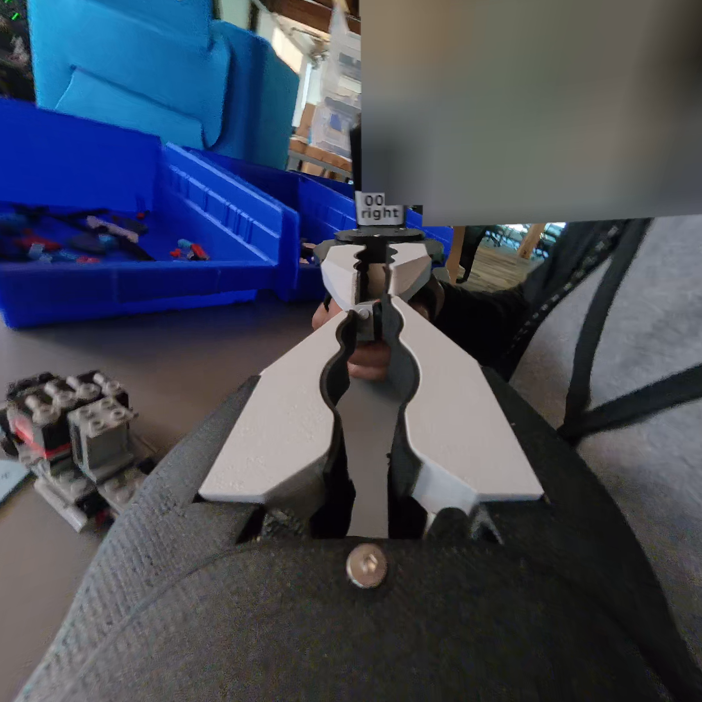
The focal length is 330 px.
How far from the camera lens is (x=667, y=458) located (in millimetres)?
144

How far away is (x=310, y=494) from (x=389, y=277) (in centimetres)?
12.0

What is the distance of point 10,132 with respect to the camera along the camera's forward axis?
358mm

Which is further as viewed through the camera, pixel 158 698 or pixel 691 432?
pixel 691 432

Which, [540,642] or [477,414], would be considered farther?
[477,414]

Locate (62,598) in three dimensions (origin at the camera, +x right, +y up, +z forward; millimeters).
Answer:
(-106, -92, 132)

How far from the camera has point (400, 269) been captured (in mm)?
174

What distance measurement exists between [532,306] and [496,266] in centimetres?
495.7

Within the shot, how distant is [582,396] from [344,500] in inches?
6.33

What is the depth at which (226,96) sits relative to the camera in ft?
1.591

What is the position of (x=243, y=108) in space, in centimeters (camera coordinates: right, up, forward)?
(-15.7, 36.4, 49.2)

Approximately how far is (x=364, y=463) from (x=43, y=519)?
160 mm

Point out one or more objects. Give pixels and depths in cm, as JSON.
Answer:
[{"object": "blue felt bag", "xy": [143, 68], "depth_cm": 46.6}]

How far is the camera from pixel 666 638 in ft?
0.148

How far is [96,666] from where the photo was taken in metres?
0.044

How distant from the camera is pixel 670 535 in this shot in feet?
0.451

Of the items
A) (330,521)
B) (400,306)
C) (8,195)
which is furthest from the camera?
(8,195)

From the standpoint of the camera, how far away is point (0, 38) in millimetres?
2908
